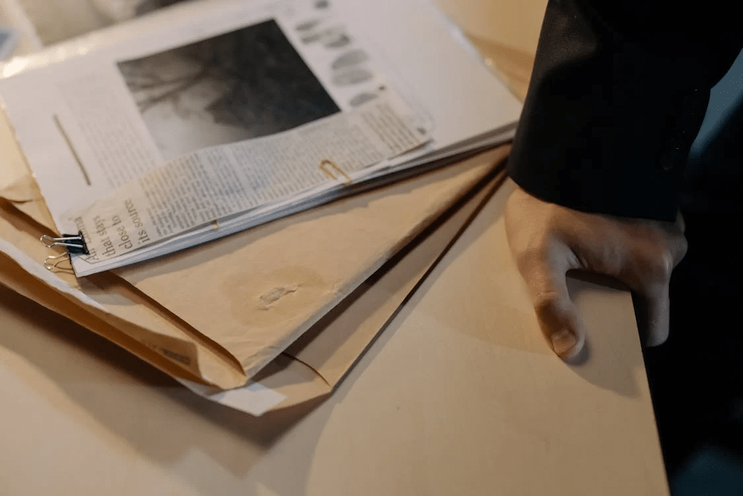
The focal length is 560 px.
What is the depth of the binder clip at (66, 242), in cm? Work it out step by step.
Edges: (41, 243), (84, 240)
True size: about 2.9 cm
Apparent size = sqrt((84 - 41)^2 + (243 - 240)^2) = 43 px
Distance from the camera = focal length * true size / apparent size = 560 * 2.9 / 43 = 37.8 cm
